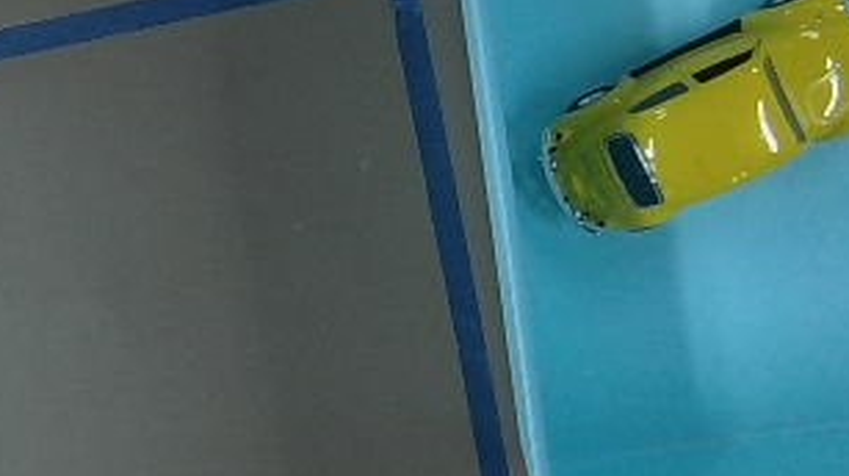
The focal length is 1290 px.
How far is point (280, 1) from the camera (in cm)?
43.2
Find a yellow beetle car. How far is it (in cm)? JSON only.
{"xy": [723, 109], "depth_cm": 39.9}
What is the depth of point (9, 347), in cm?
45.9
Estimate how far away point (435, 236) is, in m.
0.446
